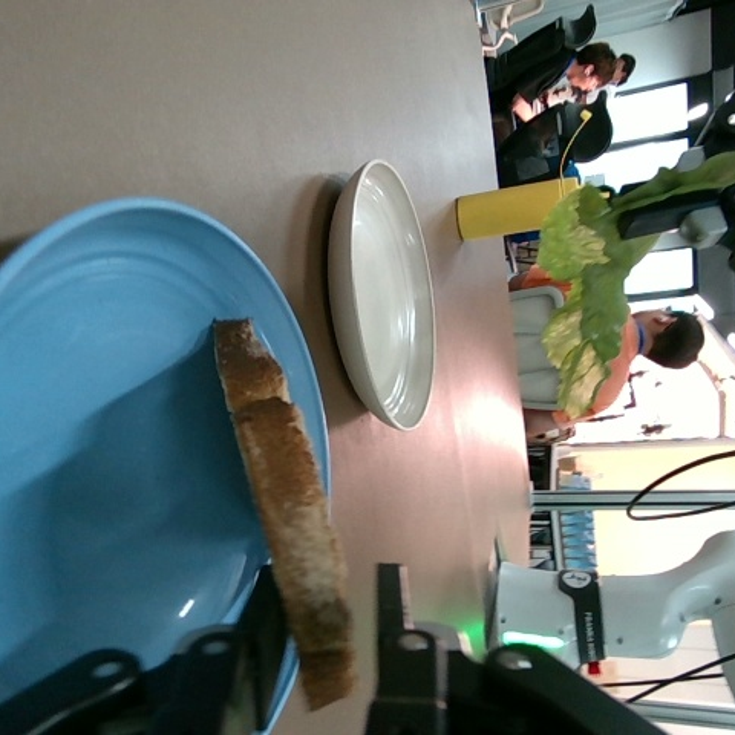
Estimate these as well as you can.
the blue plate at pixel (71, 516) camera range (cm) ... 17.4
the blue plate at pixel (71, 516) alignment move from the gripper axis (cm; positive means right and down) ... [-7.8, -1.9]
